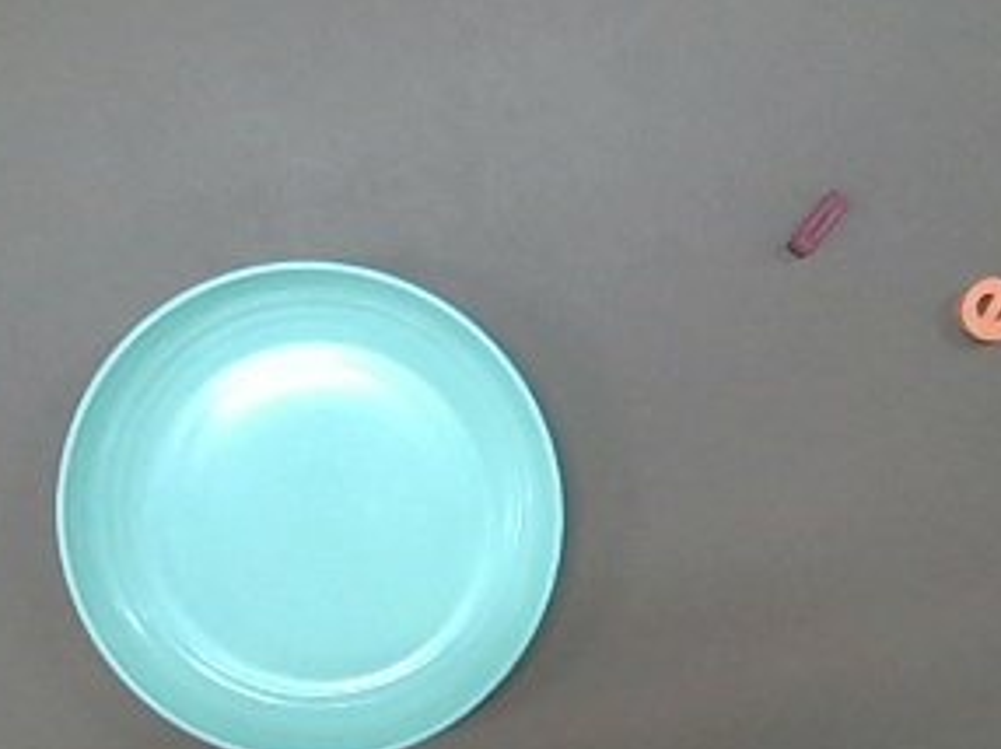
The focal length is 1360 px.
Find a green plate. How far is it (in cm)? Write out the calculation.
Position in the image: (309, 491)
Opposite edges: (57, 512), (561, 512)
Span in the image = 561 - 57 = 504 px
True span: about 19.7 cm
Distance = focal length * true span / span in the image = 1360 * 19.7 / 504 = 53.2 cm
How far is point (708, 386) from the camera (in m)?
0.549
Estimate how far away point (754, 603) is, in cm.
55.9
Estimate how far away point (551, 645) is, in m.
0.560
